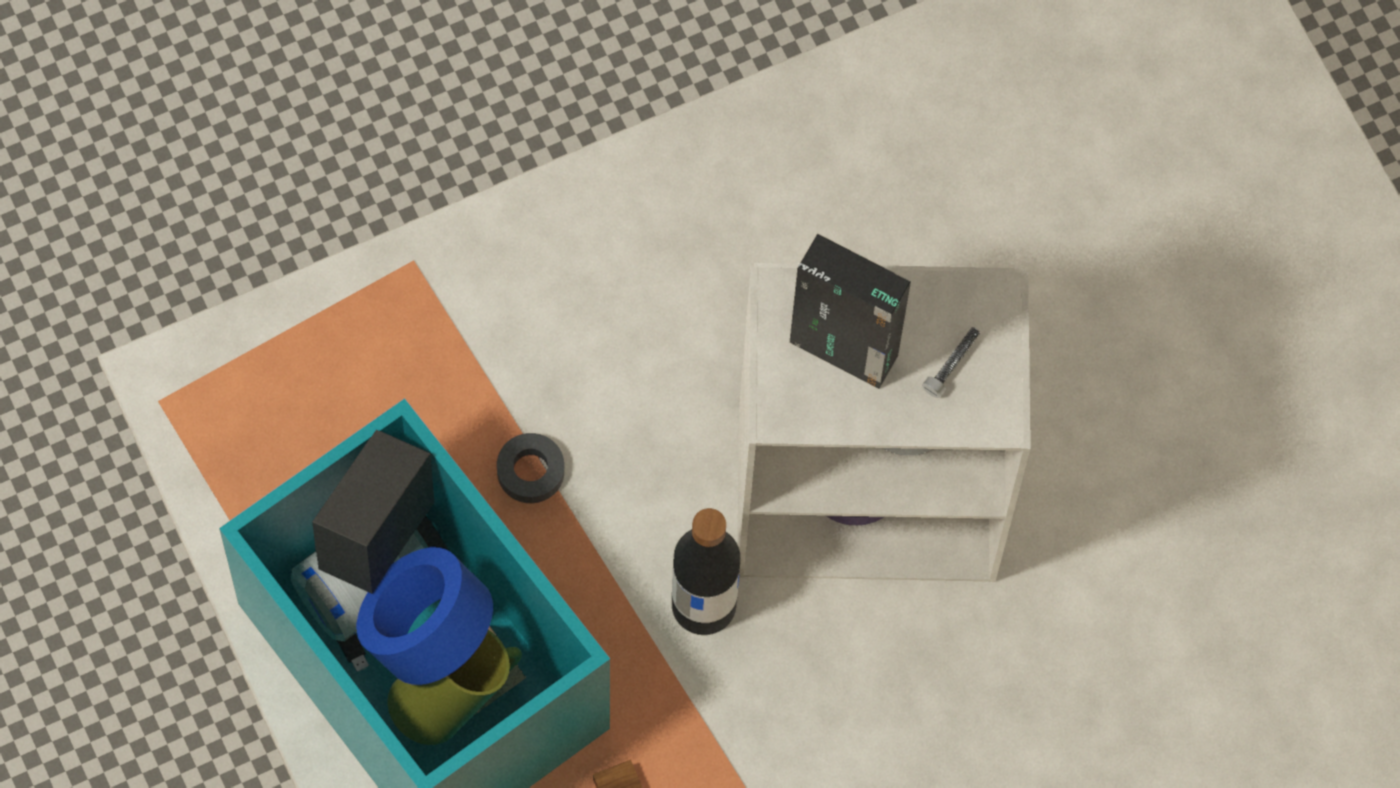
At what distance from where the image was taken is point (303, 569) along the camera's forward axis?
408.8 centimetres

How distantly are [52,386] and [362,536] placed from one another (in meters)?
1.064

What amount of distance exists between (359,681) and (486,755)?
26.2 centimetres

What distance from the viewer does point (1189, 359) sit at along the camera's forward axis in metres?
4.258

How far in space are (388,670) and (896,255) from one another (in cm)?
62.6

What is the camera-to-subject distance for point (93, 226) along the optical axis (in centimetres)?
494.9

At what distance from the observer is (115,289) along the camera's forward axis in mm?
4924

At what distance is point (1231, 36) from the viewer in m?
4.374

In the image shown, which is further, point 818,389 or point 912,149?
point 912,149

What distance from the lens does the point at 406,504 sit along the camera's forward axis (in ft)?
12.979

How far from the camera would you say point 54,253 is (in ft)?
16.198

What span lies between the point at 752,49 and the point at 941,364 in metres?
1.241

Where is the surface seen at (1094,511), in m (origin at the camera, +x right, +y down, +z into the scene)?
(0.366, 0.109, 4.205)

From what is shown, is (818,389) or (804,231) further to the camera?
(804,231)

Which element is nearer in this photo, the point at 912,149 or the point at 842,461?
the point at 842,461

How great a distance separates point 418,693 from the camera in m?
3.977

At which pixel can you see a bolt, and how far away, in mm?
[951,363], 3844 mm

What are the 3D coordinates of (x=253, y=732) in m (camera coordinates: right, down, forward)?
(-0.468, 0.355, 4.756)
